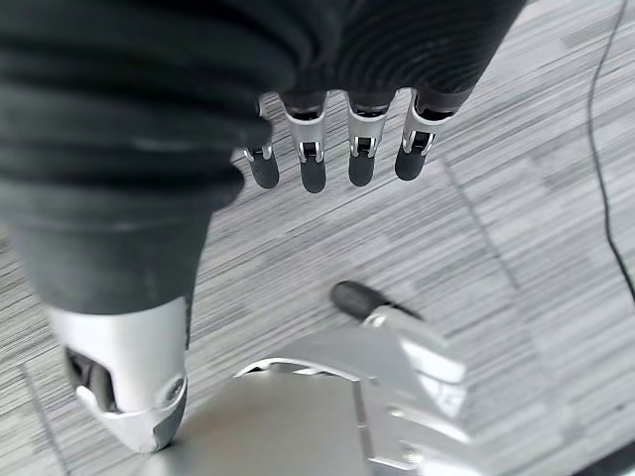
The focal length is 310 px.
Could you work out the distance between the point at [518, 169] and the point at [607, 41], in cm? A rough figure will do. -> 34
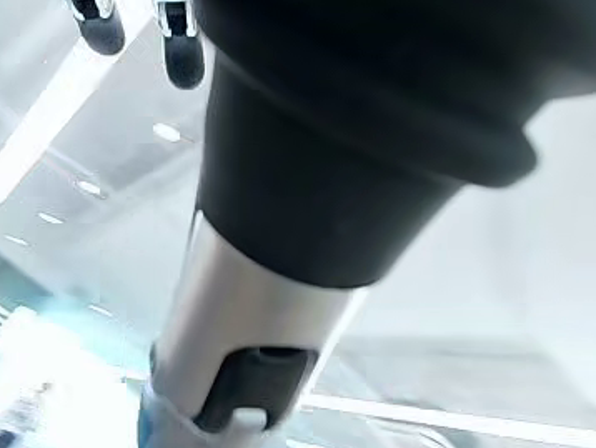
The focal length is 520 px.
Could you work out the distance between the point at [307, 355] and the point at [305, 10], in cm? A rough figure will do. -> 5
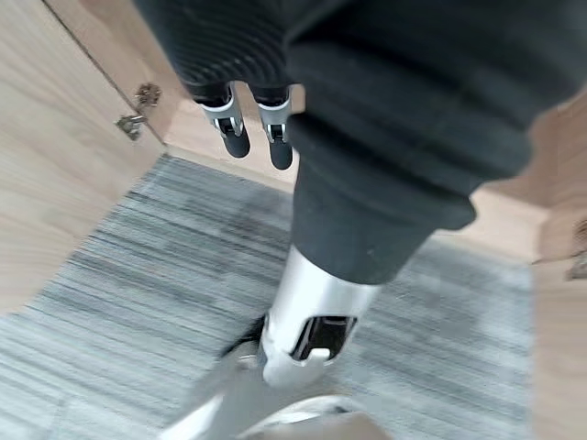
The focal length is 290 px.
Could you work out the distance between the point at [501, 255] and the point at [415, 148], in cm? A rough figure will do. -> 65
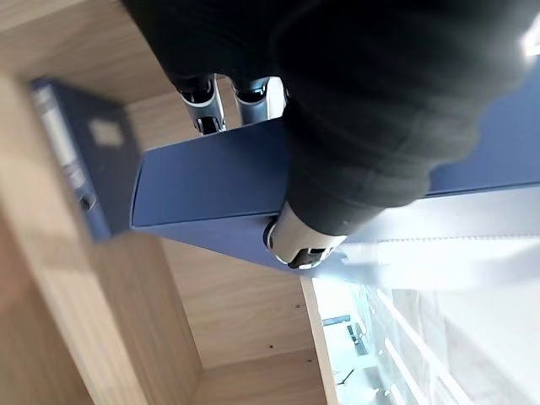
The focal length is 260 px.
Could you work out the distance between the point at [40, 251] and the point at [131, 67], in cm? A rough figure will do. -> 35
